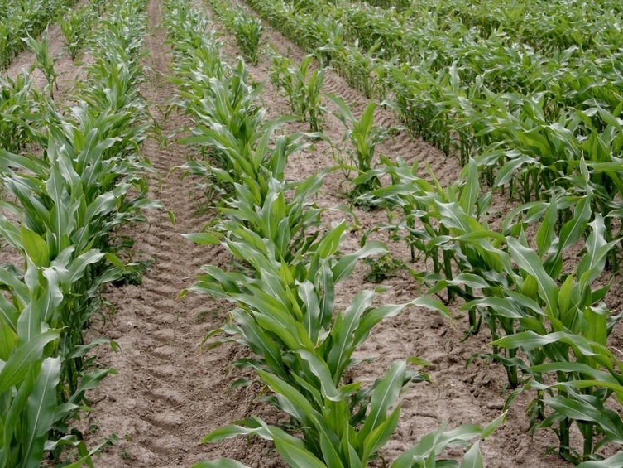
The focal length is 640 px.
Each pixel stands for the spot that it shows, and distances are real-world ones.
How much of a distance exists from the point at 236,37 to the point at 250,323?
896 centimetres

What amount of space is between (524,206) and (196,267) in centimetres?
205

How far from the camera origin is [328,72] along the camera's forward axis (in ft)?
30.2

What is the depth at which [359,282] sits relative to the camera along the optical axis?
3.77 meters

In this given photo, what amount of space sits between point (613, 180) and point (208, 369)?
2.25m

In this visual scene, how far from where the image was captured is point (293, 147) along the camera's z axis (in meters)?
4.37

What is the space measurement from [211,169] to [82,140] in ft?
2.66

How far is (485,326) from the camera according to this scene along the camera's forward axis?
3275mm

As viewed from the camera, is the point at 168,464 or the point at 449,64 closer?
the point at 168,464

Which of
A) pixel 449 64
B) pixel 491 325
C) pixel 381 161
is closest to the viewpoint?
pixel 491 325

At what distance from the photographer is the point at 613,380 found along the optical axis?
202cm

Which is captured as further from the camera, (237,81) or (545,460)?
(237,81)

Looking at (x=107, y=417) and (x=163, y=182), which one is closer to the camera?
(x=107, y=417)

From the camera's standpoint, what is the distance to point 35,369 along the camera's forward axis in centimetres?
198

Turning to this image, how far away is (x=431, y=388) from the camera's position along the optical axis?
9.48ft

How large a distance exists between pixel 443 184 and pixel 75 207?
302cm

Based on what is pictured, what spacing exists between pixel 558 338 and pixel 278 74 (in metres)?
5.68

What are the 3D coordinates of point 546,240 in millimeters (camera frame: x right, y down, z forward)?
(987, 28, 2718)

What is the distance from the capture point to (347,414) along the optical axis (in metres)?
2.04

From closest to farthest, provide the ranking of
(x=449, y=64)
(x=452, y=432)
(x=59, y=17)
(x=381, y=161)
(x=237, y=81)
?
(x=452, y=432), (x=381, y=161), (x=237, y=81), (x=449, y=64), (x=59, y=17)

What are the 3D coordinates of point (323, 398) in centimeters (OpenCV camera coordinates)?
(4, 54, 210)

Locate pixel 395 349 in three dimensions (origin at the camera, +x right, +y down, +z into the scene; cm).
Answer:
(41, 56, 315)

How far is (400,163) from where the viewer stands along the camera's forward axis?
12.5 feet
